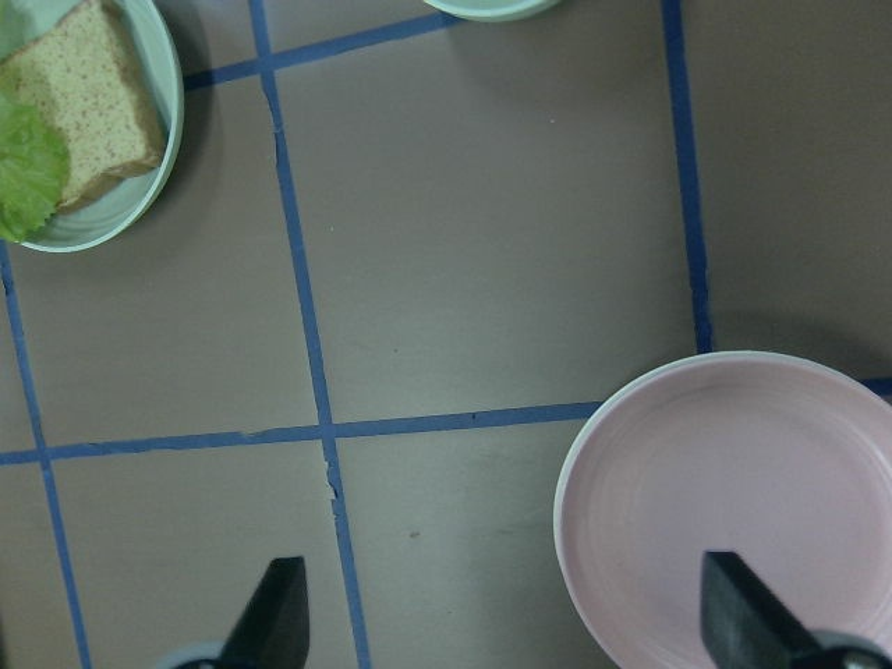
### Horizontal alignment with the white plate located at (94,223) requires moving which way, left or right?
left

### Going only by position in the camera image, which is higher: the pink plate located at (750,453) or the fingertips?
the pink plate located at (750,453)

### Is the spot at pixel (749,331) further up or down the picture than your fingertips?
up

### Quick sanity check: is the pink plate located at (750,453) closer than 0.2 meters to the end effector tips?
no

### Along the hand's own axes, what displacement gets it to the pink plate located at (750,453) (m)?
0.155 right / 0.031 down / 0.202 forward

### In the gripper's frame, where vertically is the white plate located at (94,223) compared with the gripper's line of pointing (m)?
0.103 up

